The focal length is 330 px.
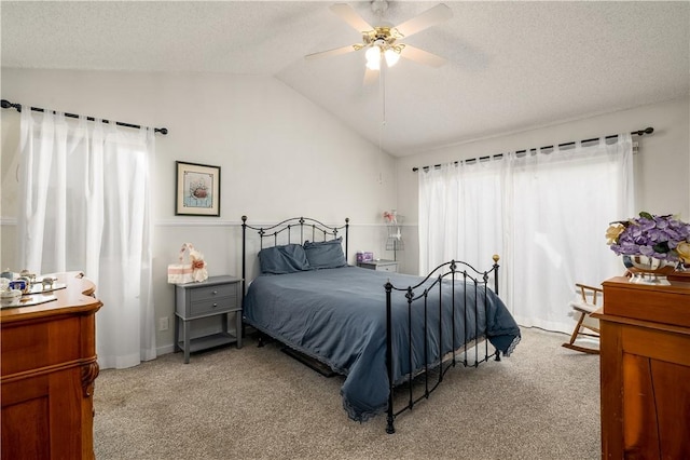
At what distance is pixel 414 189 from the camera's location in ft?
17.6

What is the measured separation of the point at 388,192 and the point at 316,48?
2745 mm

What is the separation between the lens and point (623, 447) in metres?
1.38

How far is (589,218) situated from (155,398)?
446cm

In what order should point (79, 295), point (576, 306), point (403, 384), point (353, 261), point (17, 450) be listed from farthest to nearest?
point (353, 261) → point (576, 306) → point (403, 384) → point (79, 295) → point (17, 450)

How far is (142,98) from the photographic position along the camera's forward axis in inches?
125

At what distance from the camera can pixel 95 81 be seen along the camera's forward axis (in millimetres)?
2920

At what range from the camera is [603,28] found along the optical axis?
2535 mm

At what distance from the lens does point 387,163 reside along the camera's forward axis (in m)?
5.57

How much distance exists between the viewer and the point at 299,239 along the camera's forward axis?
4391 mm

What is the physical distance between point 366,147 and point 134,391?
420 cm

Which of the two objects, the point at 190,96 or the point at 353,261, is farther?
the point at 353,261

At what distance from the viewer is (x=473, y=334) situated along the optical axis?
2.75 metres

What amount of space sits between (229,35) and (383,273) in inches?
109

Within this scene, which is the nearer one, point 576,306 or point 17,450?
point 17,450

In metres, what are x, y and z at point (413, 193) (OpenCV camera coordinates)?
(1.12, -0.59, 5.39)

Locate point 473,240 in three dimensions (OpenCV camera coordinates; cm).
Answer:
(177, 14, 454)

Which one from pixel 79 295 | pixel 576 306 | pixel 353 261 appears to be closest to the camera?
pixel 79 295

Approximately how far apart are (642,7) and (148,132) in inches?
161

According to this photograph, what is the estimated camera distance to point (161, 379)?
2.71m

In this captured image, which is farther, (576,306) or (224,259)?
(224,259)

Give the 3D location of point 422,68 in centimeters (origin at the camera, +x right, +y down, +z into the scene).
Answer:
(80, -168, 344)

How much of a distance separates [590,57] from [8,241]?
498cm
